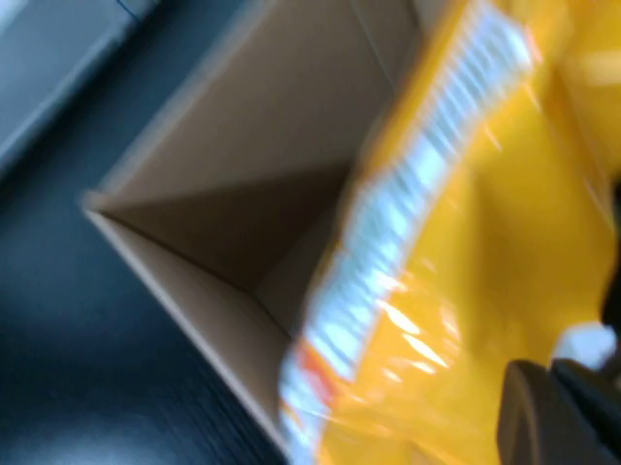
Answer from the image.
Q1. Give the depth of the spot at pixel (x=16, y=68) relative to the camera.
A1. 23.3 inches.

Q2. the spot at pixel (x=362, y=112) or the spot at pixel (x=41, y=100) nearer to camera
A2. The spot at pixel (x=362, y=112).

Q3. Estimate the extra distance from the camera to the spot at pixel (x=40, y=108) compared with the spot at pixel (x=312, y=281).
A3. 6.4 inches.

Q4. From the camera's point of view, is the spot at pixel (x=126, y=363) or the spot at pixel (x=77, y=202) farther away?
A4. The spot at pixel (x=77, y=202).

